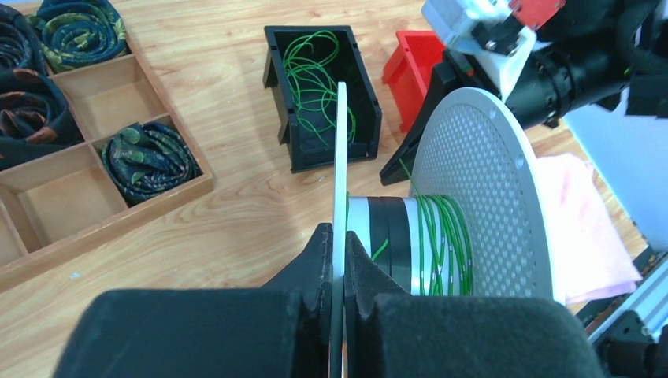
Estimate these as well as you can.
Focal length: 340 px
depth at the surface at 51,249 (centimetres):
31
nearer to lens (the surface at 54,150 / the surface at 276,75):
surface at 54,150
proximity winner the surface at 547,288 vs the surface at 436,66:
surface at 547,288
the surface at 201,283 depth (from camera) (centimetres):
38
